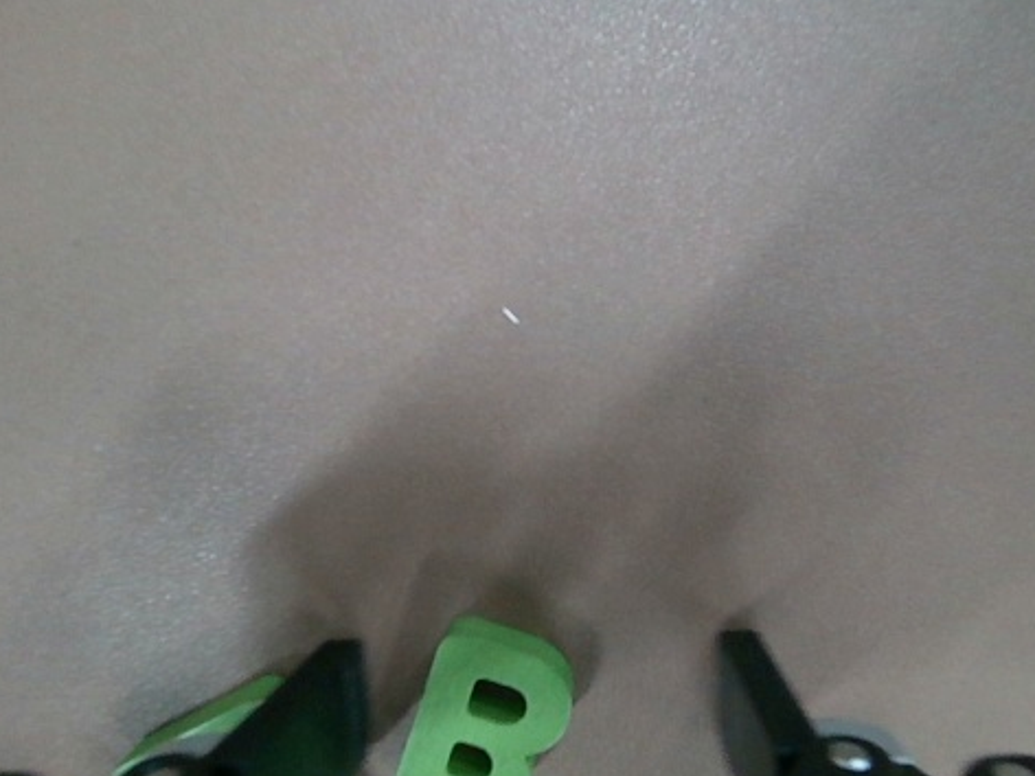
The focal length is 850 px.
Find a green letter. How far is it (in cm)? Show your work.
Pixel: (494, 709)
Endpoints: (422, 701), (554, 744)
Size in pixels = √((554 - 422)² + (744 - 701)²) = 139 px
Real size ≈ 2.3 cm
Distance from the camera = focal length · real size / size in pixels = 850 · 2.3 / 139 = 14.1 cm
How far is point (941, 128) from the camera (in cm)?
13.7
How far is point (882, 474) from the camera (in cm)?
14.4
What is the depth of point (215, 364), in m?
0.14
